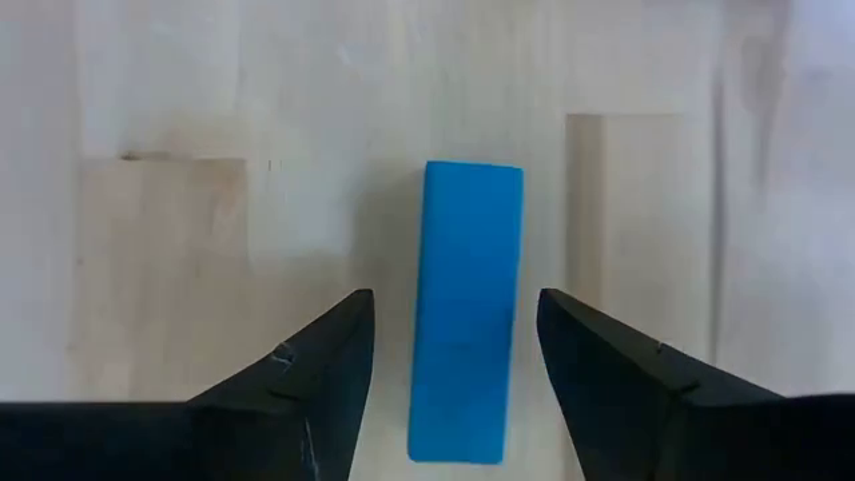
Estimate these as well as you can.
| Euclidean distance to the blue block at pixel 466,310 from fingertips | 0.7 cm |
